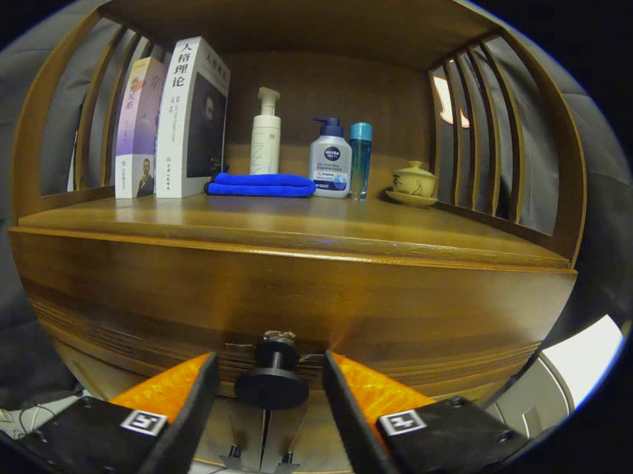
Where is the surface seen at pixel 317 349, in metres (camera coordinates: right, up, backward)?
(0.002, -0.073, -0.132)

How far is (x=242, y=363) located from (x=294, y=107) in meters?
0.472

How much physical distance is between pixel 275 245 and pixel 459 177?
1.212ft

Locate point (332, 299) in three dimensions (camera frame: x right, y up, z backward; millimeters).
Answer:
(9, -36, -126)

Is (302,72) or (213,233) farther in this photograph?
(302,72)

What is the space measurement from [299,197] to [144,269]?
225 mm

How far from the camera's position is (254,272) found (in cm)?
12.2

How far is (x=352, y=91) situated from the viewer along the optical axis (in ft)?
1.372

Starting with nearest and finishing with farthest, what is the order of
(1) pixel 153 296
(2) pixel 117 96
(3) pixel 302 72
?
(1) pixel 153 296 → (2) pixel 117 96 → (3) pixel 302 72

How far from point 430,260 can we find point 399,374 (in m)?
0.089

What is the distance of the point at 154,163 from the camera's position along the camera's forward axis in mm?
276

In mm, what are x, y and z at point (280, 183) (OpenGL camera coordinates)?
(-43, 76, -302)

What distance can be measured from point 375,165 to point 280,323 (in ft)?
1.334

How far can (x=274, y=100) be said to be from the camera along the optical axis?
13.35 inches

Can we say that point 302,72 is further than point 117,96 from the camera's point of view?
Yes

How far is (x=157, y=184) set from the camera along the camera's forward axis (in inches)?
9.67

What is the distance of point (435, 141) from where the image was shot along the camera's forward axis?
0.430 m

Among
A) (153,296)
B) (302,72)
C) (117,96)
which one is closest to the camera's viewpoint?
(153,296)

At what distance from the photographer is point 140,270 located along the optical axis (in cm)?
11.7

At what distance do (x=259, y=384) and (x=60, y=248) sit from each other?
17.2cm

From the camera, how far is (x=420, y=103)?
0.428 meters

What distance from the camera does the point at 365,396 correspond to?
0.085m

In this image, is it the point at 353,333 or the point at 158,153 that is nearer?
the point at 353,333
